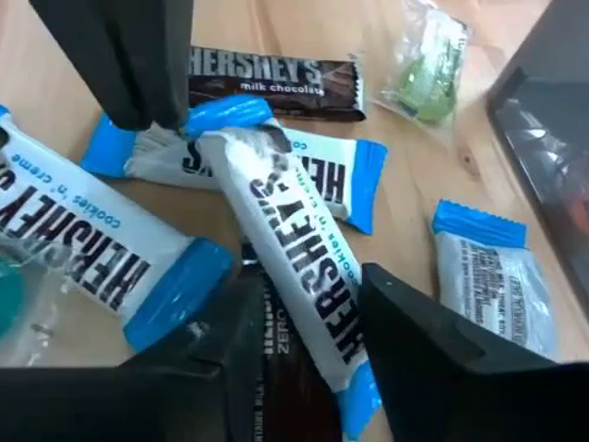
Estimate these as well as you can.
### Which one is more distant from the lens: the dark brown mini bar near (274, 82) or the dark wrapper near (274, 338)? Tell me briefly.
The dark brown mini bar.

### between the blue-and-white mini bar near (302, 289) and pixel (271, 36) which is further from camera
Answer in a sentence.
I'd go with pixel (271, 36).

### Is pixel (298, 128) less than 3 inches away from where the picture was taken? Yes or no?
no

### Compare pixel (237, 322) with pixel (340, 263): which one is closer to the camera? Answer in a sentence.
Pixel (237, 322) is nearer the lens.

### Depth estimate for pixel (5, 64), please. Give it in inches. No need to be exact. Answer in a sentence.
I'd estimate 5 inches.

